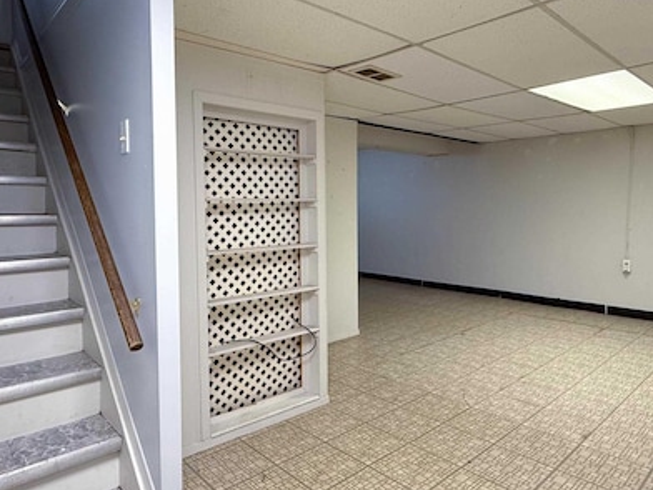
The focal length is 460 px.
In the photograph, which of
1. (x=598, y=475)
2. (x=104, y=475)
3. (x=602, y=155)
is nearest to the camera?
(x=104, y=475)

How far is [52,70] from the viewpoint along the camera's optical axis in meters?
2.71

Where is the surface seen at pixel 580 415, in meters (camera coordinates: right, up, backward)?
(1.61, -1.09, -2.84)

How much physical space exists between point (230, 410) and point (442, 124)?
367 centimetres

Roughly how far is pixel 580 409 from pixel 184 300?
2574mm

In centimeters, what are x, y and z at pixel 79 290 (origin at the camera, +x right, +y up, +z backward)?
(-110, -21, -212)

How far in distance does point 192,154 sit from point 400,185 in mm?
5481

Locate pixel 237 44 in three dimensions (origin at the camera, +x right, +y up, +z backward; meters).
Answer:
(-0.47, 1.07, -2.54)

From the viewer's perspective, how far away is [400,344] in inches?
173

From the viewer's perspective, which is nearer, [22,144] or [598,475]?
[598,475]

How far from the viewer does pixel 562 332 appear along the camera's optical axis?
4.73 metres

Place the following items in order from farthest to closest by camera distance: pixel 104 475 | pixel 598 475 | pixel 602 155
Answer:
pixel 602 155 → pixel 598 475 → pixel 104 475

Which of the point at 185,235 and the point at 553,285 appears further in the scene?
the point at 553,285

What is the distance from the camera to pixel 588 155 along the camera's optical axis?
5459 mm

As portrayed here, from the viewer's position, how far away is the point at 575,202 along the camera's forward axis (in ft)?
18.4

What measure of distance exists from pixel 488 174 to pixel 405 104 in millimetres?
2929

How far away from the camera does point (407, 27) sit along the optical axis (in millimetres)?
2281

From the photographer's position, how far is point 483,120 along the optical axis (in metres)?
4.72

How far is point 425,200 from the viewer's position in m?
7.23

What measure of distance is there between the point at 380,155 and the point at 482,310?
10.8 ft

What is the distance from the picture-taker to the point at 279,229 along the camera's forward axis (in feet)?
9.69

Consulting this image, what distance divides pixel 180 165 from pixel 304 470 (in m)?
1.67

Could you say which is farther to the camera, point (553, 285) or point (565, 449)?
point (553, 285)
